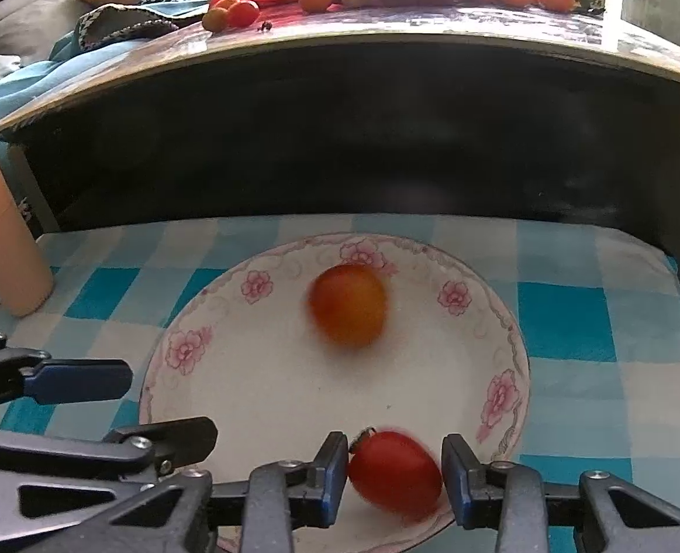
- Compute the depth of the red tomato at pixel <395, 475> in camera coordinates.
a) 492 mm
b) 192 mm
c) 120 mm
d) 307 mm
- c
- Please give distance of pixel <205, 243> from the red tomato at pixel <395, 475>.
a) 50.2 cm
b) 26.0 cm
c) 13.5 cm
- b
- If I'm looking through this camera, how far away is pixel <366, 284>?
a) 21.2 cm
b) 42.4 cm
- a
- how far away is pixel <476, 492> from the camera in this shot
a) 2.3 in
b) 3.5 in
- b
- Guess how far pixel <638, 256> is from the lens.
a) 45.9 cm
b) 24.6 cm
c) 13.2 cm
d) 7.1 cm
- b
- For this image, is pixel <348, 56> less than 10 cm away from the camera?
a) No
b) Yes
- a
